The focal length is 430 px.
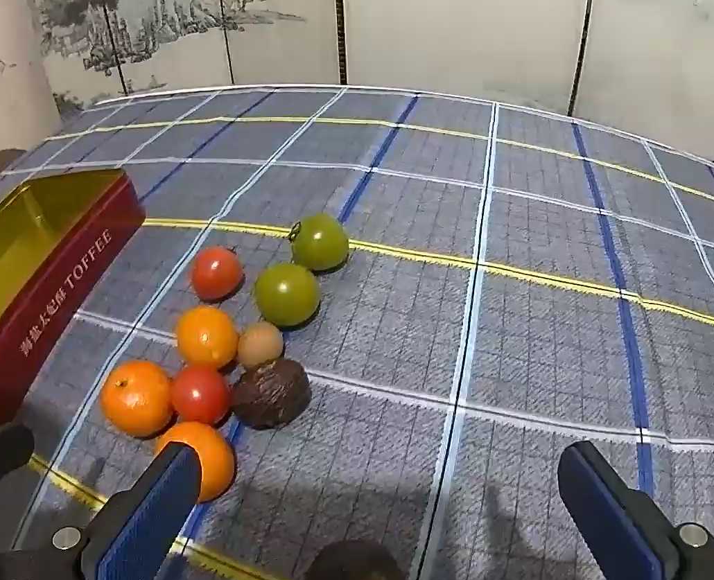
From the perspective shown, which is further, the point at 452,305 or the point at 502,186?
the point at 502,186

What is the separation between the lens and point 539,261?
0.28 m

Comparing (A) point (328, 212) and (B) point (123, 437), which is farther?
(A) point (328, 212)

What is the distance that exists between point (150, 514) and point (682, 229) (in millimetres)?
434

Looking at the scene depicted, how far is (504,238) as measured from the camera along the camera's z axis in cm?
30.0

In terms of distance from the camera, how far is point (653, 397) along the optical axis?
195 mm

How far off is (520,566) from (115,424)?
0.673 feet

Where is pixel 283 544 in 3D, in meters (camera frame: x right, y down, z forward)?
(-0.033, 0.110, 0.159)

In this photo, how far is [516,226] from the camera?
1.015 ft

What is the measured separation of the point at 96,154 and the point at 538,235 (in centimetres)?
55.3

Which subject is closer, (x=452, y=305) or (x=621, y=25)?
(x=452, y=305)

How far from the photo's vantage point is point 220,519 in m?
0.17

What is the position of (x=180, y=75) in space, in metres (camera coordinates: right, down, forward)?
(-0.591, -0.719, 1.204)

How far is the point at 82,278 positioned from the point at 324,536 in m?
0.25

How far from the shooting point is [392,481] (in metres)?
0.18

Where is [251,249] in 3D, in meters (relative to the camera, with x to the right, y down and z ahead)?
(-0.077, -0.030, 0.304)

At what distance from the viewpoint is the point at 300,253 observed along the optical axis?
0.27 meters

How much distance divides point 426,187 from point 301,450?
24.4 centimetres

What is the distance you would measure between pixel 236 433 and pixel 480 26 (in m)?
0.84

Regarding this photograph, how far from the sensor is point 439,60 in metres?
0.79

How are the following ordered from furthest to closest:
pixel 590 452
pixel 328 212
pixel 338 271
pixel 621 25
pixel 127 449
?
pixel 621 25, pixel 328 212, pixel 338 271, pixel 127 449, pixel 590 452

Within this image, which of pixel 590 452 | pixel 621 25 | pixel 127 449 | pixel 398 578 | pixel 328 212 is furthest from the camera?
pixel 621 25

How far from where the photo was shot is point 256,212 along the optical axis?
0.34 metres
